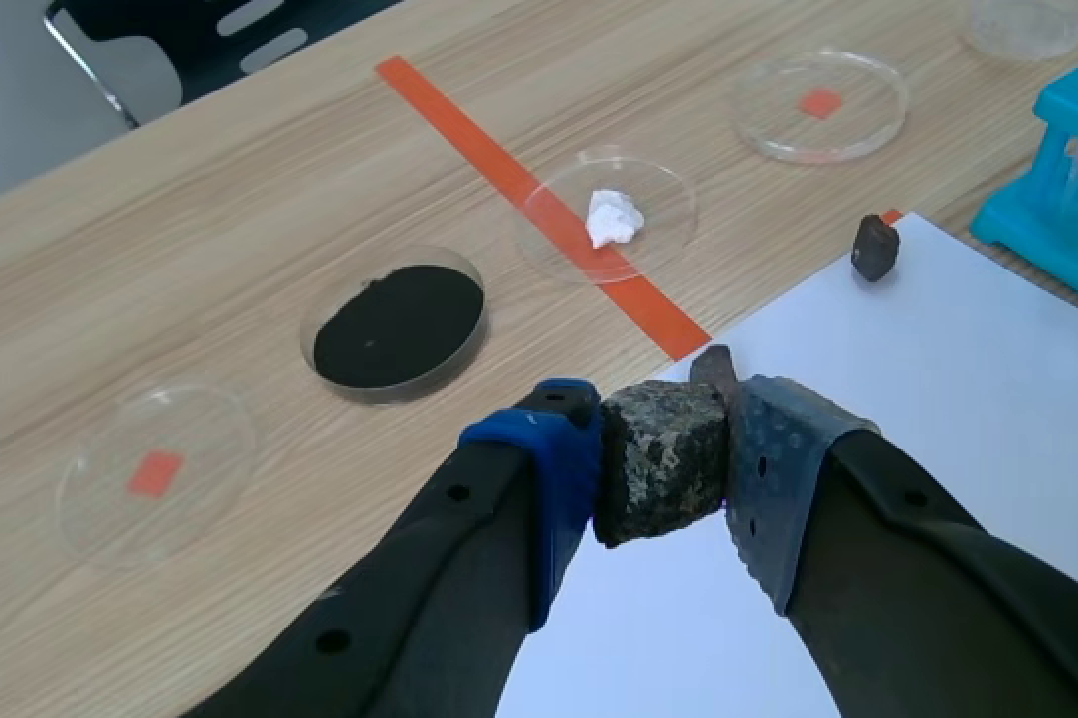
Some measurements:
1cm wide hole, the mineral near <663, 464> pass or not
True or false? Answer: False
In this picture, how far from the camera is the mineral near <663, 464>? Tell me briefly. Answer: Looking through the camera, the mineral near <663, 464> is about 138mm away.
